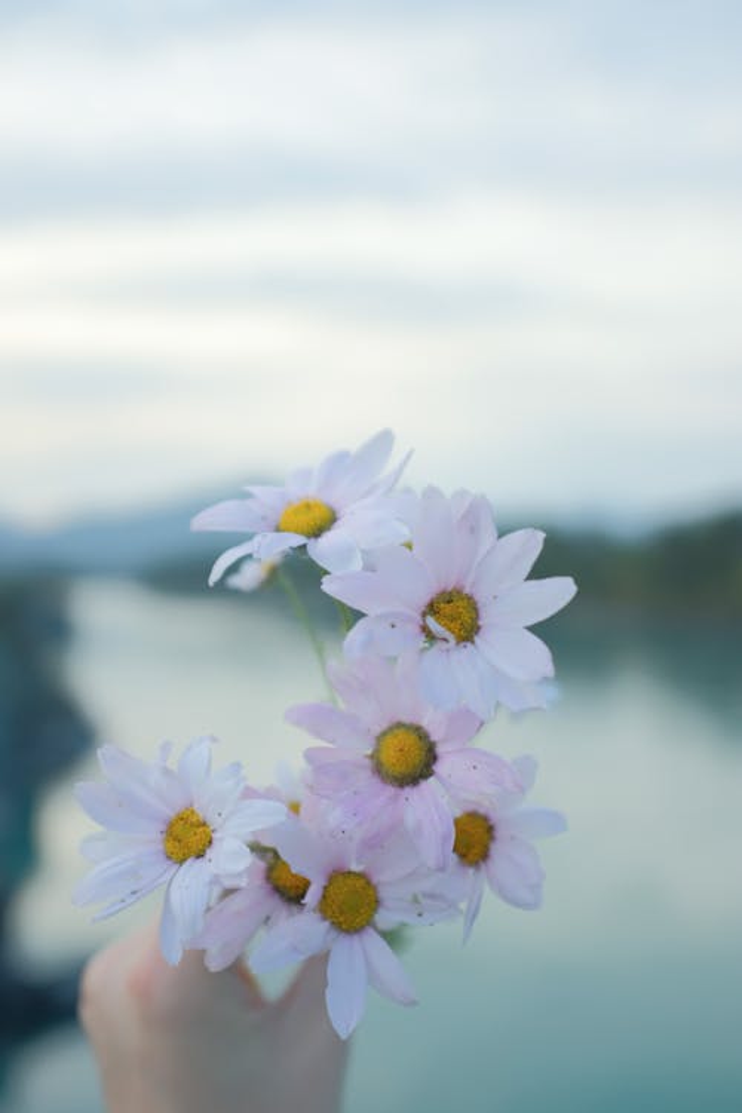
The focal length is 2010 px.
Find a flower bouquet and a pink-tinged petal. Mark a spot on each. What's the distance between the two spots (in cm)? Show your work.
Flower bouquet: pixel (373, 738), depth ≈ 47.3 cm
Pink-tinged petal: pixel (346, 984), depth ≈ 48.7 cm
Difference in the image plane ≈ 6.1 cm
Depth difference = 48.7 - 47.3 = 1.4 cm
Straight-line distance = sqrt(difference in the image plane^2 + depth difference^2) = sqrt(6.1^2 + 1.4^2) = 6.3 cm
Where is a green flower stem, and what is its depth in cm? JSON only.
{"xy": [306, 625], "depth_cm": 55.7}
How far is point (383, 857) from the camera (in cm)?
48.7
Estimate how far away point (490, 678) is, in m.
0.462
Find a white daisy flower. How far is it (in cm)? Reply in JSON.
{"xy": [459, 607], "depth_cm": 47.4}
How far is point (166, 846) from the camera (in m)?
0.479
